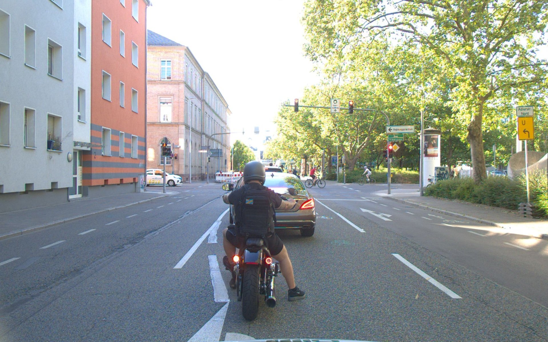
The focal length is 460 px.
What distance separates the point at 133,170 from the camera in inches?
1114

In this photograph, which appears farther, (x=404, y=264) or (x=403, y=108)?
(x=403, y=108)

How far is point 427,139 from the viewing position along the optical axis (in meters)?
32.2

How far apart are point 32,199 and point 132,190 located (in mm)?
12143

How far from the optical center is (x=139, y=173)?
97.5 ft

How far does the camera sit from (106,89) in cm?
2441

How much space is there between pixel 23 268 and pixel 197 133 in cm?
5045

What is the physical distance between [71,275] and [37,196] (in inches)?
459

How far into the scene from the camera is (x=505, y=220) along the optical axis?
14309 millimetres

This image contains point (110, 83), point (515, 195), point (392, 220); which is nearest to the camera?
point (392, 220)

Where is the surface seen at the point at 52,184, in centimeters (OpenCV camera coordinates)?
(-891, 61, 1817)

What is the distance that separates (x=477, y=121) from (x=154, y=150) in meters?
34.9

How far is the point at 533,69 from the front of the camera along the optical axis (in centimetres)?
2118

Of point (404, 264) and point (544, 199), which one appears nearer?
point (404, 264)

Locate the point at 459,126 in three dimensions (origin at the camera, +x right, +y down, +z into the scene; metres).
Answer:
(8.49, -1.84, 21.56)

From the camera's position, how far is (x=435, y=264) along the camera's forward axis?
7695 millimetres

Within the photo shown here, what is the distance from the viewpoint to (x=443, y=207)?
19154 millimetres

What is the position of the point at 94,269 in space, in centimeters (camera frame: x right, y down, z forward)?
(-291, 152, 728)

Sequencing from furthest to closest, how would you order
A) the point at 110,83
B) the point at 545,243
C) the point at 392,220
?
the point at 110,83
the point at 392,220
the point at 545,243

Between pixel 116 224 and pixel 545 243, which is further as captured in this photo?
pixel 116 224

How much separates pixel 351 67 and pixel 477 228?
42.2ft

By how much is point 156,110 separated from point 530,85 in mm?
36533

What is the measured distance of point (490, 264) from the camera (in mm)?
7774
